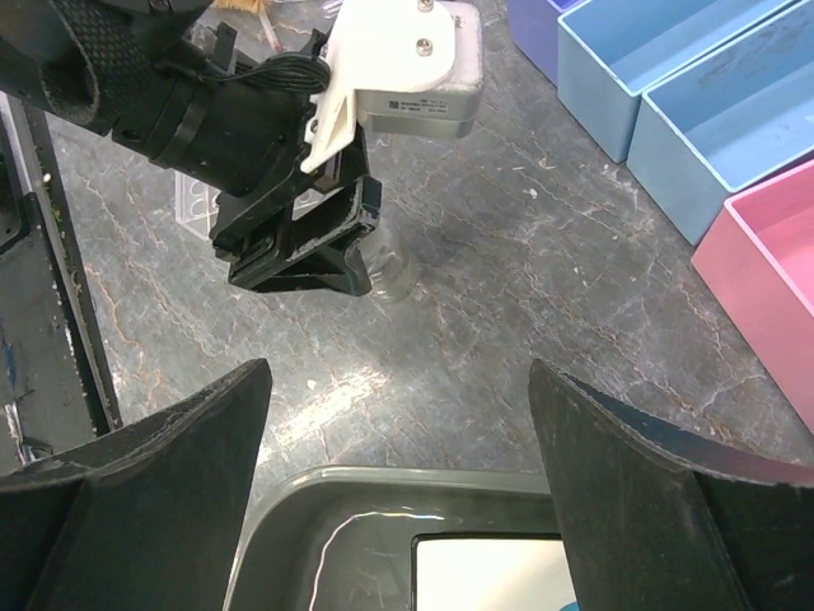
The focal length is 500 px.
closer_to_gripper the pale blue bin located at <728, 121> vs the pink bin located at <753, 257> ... pink bin
